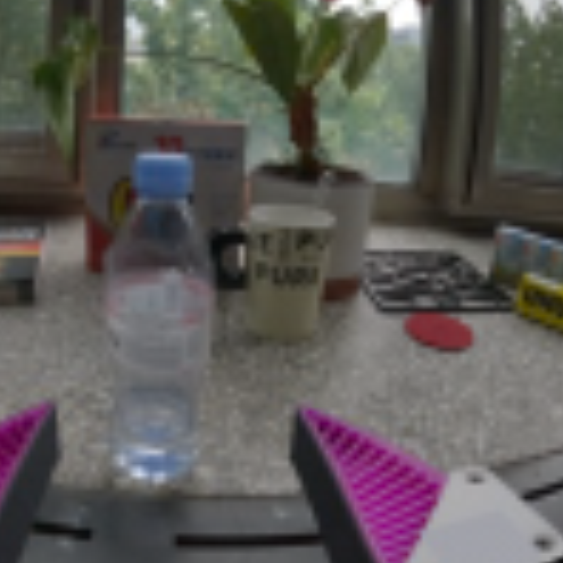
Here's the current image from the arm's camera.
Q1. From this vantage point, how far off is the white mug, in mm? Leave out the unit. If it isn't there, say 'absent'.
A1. 490

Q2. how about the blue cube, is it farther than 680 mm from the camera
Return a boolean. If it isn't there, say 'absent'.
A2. absent

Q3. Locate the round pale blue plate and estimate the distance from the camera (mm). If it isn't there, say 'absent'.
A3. absent

